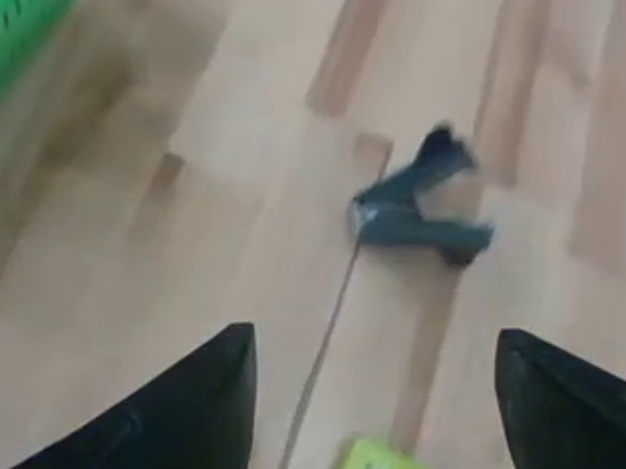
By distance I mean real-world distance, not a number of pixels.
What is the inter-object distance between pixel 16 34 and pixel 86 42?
0.137ft

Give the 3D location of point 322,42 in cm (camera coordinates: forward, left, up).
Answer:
(31.0, -0.5, 9.2)

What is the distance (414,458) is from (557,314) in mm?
92

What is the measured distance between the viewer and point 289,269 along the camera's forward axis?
0.27m

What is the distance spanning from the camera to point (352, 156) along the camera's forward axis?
294mm

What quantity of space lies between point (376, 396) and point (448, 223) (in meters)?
0.08

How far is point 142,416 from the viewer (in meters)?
0.07

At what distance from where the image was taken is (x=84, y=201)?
26.0cm

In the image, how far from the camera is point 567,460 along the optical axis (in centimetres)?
8.1

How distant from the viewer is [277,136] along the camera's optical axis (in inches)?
11.35

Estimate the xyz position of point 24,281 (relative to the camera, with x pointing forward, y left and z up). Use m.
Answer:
(0.245, 0.110, -0.018)

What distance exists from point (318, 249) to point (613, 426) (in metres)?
0.21

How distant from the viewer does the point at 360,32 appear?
315mm

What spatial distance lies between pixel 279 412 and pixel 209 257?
0.07 meters

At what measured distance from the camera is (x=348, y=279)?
272 mm

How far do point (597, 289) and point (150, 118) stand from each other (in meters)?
0.21

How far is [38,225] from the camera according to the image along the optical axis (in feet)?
0.83

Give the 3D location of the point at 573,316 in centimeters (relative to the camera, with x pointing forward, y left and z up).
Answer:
(28.5, -11.6, -3.7)
